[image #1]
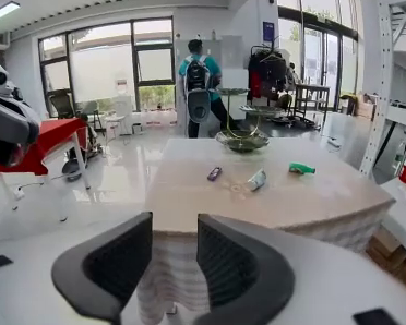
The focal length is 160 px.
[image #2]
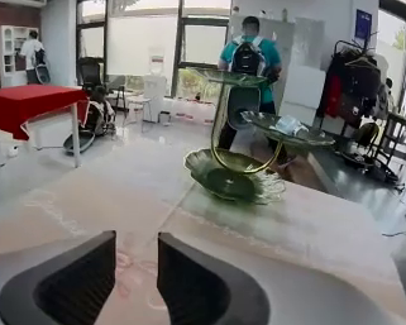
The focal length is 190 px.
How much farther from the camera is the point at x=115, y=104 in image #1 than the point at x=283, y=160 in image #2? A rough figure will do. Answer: 0.7 metres.
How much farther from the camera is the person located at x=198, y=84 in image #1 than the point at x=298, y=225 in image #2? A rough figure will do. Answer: 1.7 metres.
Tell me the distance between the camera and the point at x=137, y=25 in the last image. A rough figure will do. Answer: 3.2 metres.
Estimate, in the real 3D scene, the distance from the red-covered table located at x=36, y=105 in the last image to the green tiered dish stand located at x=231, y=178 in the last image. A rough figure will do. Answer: 1.3 metres.
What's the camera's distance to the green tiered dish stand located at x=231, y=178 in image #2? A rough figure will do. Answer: 0.5 metres.
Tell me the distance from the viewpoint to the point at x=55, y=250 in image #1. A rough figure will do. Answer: 0.9 metres.
